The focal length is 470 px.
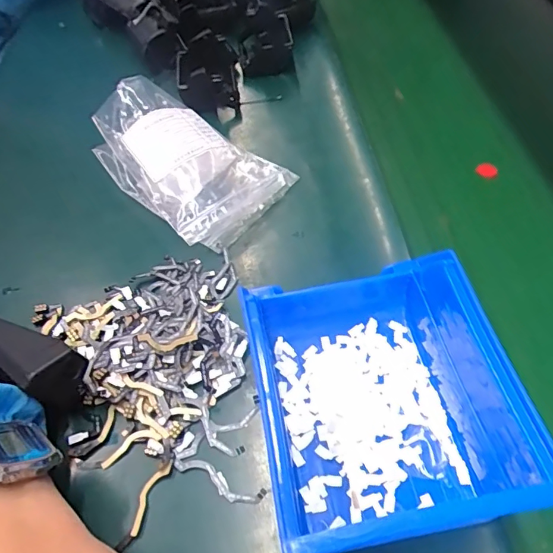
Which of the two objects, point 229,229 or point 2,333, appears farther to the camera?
point 229,229

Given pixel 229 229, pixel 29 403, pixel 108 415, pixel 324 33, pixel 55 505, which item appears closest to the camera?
pixel 55 505

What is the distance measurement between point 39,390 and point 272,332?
129mm

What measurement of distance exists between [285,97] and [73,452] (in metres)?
0.359

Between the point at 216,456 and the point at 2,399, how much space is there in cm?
11.0

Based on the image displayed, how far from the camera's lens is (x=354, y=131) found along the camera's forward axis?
409 mm

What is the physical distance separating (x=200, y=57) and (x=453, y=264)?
13.44 inches

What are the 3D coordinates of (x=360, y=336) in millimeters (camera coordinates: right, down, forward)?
(51, 36, 284)

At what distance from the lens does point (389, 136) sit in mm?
424

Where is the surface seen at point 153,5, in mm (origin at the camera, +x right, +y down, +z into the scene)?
(-131, -288, 499)

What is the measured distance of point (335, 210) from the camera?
0.361 metres

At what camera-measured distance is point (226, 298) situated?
1.024 feet

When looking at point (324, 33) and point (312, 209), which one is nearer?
point (312, 209)

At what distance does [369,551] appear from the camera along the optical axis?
0.217 metres

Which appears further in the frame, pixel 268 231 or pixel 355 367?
pixel 268 231

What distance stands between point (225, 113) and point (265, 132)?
0.047m

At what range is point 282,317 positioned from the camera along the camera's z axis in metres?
0.275

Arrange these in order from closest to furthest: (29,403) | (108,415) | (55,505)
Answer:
(55,505)
(29,403)
(108,415)

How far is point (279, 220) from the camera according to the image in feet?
1.184

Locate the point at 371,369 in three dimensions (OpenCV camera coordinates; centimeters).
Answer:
(5.5, 5.4, 27.1)

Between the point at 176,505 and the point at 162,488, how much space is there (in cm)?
1.1

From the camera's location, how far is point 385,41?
1.870 ft

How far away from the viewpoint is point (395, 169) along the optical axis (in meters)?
0.396
